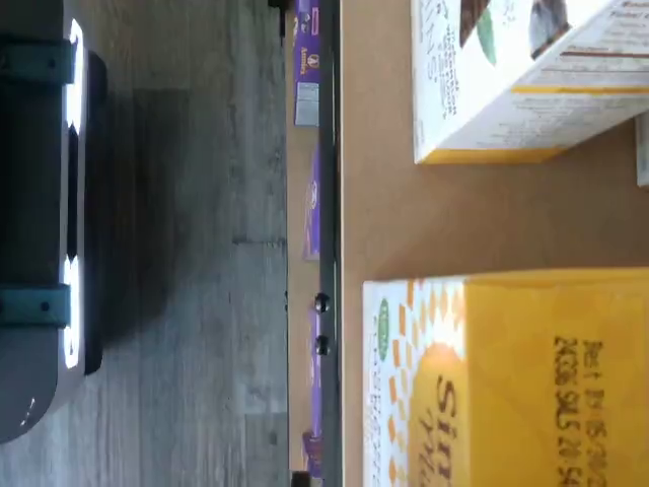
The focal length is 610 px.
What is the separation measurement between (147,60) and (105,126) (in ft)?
0.50

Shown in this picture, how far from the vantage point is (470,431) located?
0.363ft

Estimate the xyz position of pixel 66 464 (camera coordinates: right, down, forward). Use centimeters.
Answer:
(-40.3, 31.6, 93.1)

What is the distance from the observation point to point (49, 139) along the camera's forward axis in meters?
0.62

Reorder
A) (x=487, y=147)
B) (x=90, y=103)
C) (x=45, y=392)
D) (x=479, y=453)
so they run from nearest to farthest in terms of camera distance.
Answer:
(x=479, y=453) → (x=487, y=147) → (x=45, y=392) → (x=90, y=103)

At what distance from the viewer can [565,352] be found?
0.367 ft

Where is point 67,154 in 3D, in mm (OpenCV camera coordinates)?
(-276, -104, 640)

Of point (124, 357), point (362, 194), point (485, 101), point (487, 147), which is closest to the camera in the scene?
point (485, 101)

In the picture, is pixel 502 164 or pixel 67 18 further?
pixel 67 18

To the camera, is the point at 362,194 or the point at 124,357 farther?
the point at 124,357

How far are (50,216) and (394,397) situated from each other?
546 mm

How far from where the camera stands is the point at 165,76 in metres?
0.98

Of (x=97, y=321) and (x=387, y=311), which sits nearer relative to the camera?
(x=387, y=311)

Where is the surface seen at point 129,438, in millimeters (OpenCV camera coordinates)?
(-312, 282, 942)

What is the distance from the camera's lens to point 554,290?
113 mm

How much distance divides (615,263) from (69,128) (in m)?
0.58

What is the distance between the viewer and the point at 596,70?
0.473ft

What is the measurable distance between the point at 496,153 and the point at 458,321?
0.14 meters

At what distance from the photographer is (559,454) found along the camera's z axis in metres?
0.11

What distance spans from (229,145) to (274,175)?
0.09 meters

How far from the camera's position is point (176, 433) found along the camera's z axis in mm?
950

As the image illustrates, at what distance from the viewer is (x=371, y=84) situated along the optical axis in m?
0.25

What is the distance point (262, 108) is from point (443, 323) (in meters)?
0.92
